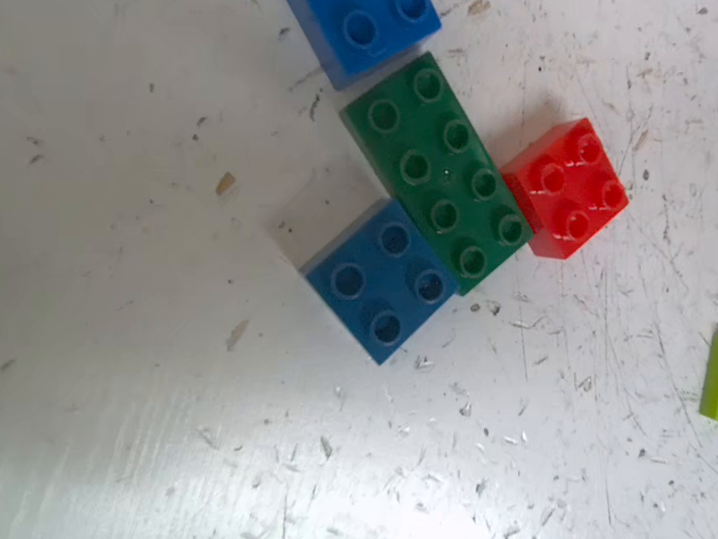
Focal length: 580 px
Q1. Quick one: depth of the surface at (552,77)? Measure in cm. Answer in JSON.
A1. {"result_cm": 19}

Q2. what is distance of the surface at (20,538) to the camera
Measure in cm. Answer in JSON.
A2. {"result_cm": 17}

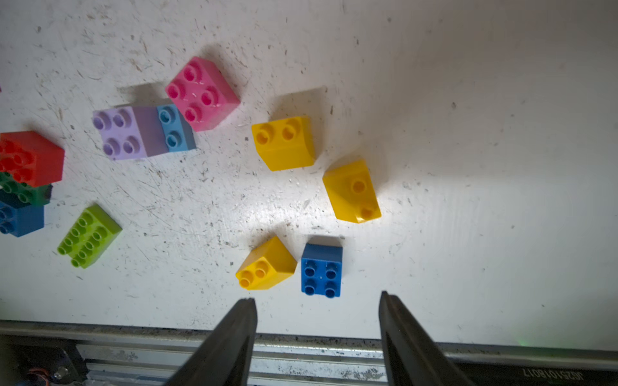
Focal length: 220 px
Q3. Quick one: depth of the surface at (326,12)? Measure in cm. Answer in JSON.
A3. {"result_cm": 13}

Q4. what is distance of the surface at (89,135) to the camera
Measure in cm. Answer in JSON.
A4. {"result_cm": 18}

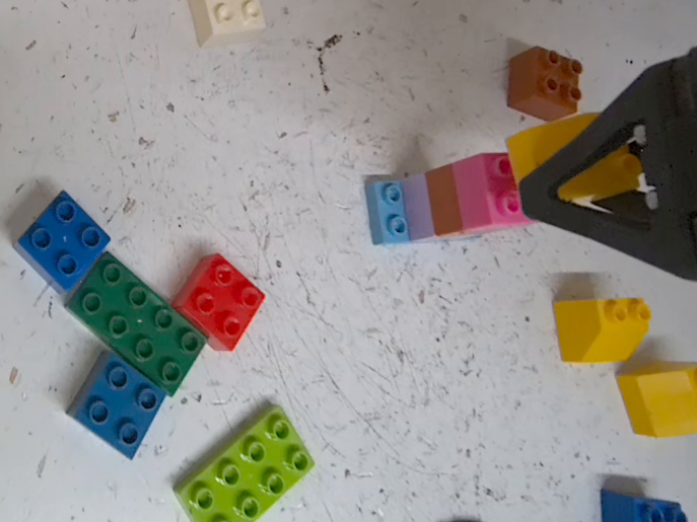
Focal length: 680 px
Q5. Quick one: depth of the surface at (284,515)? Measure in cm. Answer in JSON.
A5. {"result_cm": 35}

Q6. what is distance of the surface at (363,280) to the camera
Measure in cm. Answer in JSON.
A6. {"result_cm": 39}

